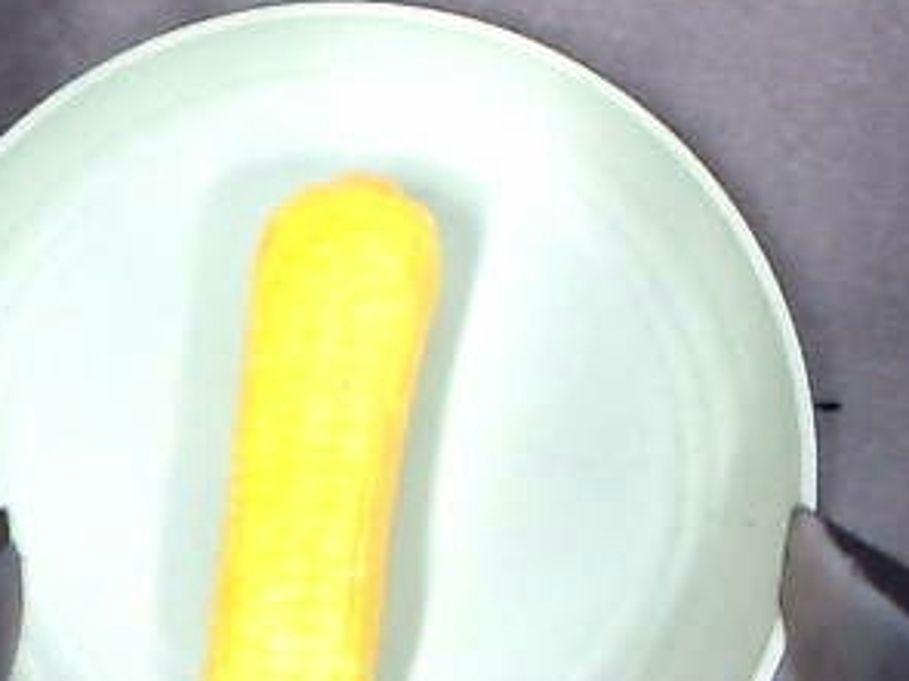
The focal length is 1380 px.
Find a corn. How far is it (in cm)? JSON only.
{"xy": [349, 263], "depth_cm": 28.3}
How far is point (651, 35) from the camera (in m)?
0.341
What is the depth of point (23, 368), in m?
0.313
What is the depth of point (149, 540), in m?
0.304
